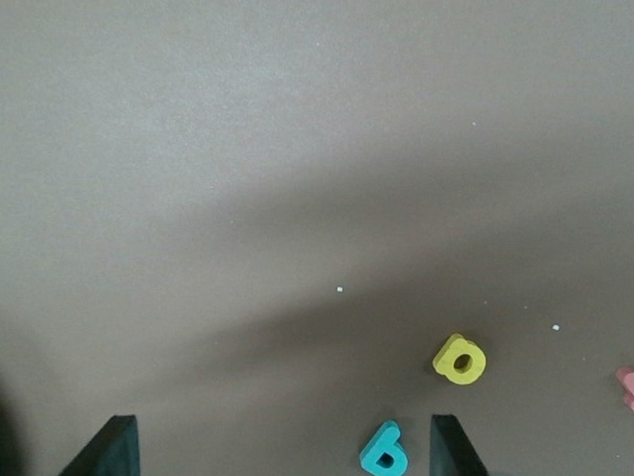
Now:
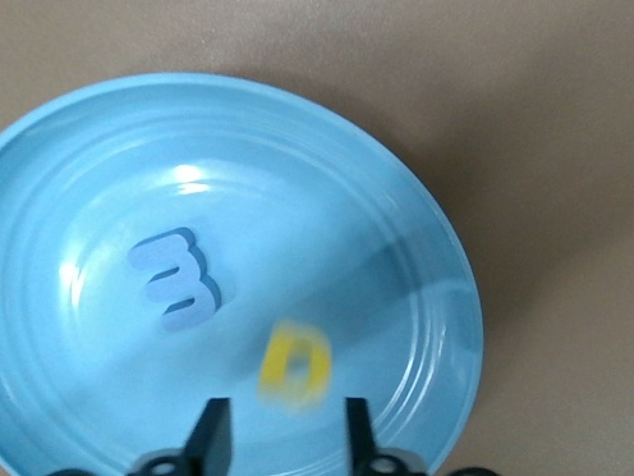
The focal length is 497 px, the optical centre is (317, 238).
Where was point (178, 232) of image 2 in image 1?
out of view
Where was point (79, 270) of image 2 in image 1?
out of view
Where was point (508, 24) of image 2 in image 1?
[74, 328]
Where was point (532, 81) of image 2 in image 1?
[85, 363]
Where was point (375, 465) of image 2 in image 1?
on the gripper
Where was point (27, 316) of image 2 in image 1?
out of view
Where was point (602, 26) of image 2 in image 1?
[130, 346]
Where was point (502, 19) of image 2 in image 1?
[71, 324]
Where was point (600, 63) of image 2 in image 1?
[127, 365]
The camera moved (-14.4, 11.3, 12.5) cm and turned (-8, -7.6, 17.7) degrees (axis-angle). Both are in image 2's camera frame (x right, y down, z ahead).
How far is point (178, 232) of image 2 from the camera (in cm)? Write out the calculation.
Same point in image 1: out of view, so can't triangulate
Estimated depth ≈ 18.0 cm
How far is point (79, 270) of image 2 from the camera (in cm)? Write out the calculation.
Same point in image 1: out of view, so can't triangulate
Estimated depth ≈ 18.7 cm
